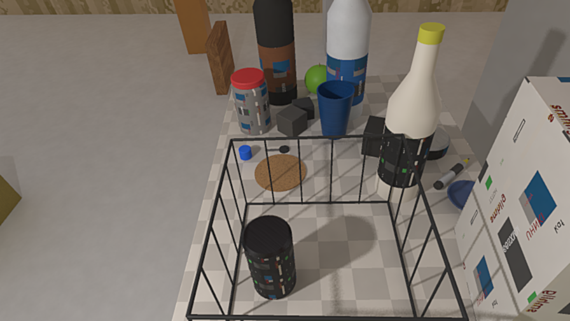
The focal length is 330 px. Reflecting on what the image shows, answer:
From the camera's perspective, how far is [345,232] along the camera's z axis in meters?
0.559

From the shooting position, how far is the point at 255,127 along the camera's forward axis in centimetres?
74.3

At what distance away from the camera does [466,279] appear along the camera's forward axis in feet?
1.581

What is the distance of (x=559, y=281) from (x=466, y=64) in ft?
7.208

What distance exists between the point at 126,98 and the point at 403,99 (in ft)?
6.818

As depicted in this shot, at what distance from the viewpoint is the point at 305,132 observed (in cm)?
76.3

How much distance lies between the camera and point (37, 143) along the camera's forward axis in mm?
1855

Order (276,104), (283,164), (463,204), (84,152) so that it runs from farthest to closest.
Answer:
(84,152) → (276,104) → (283,164) → (463,204)

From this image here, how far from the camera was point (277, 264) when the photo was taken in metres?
0.416

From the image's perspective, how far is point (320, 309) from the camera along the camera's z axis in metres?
0.468

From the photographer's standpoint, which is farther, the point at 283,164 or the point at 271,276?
the point at 283,164

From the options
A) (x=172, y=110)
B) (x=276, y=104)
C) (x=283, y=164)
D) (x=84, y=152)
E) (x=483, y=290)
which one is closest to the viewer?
(x=483, y=290)

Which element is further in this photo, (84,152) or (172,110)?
(172,110)

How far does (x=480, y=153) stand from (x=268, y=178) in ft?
2.175

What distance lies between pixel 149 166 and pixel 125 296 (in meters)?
0.670

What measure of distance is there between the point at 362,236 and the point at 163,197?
115.5 centimetres

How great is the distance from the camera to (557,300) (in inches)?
12.31

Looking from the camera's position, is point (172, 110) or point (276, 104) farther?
point (172, 110)

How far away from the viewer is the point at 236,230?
1.893 ft

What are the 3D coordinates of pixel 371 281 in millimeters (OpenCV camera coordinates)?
(129, 180, 493)

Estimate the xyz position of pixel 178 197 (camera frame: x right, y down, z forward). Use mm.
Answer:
(-477, 164, 1484)

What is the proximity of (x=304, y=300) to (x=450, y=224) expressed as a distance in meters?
0.277

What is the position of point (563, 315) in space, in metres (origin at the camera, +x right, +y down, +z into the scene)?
(0.277, 0.154, 0.330)
